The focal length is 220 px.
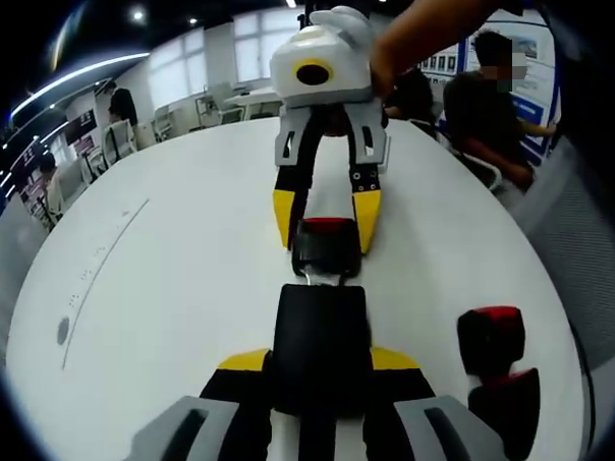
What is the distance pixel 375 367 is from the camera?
0.251 feet

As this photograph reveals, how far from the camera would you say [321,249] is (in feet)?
0.497

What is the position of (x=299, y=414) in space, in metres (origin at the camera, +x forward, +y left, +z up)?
(0.072, 0.004, -0.083)

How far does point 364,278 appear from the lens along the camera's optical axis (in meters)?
0.162

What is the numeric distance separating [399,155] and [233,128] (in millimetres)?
474

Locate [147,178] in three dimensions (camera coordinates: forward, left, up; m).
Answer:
(0.377, 0.360, 0.124)

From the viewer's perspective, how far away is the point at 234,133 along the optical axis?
51.2 cm

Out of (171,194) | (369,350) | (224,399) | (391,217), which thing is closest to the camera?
(224,399)

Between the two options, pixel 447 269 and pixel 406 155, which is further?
pixel 406 155

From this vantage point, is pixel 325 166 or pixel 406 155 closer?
pixel 325 166

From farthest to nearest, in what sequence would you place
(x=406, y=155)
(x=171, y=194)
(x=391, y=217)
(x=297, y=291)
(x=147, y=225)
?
1. (x=406, y=155)
2. (x=171, y=194)
3. (x=147, y=225)
4. (x=391, y=217)
5. (x=297, y=291)

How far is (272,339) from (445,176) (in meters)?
0.332

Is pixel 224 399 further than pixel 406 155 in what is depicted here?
No

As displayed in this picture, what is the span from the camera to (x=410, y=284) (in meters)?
0.153

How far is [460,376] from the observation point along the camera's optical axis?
92 millimetres

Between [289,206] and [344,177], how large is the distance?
0.436 feet

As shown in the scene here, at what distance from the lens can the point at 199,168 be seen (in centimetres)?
35.8

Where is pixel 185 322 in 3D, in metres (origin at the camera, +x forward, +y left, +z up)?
(0.138, 0.096, -0.070)

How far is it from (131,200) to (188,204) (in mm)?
177

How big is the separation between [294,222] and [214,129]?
0.603 m

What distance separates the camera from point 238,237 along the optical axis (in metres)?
0.205

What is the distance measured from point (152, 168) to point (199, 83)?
13.078 feet

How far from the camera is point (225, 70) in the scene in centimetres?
289.0
